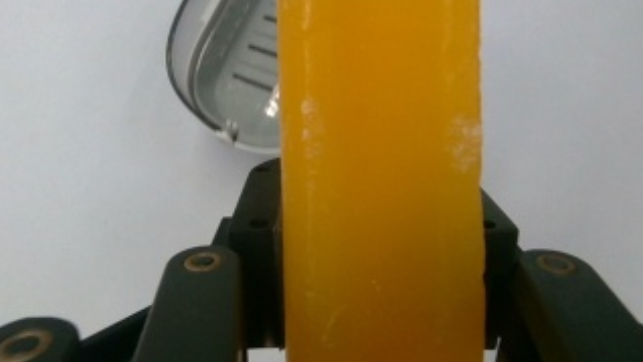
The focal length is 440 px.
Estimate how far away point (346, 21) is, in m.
0.070
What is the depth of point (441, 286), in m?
0.073
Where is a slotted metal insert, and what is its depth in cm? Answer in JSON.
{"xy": [223, 41], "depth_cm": 21.5}
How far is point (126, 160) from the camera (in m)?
0.247
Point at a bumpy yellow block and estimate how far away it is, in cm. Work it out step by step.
Location: (377, 19)
Edges: (283, 207), (480, 204)
Apparent size = sqrt((480 - 283)**2 + (207 - 204)**2) = 197 px
Actual size ~ 3.3 cm
Distance = focal length * actual size / apparent size = 440 * 3.3 / 197 = 7.4 cm
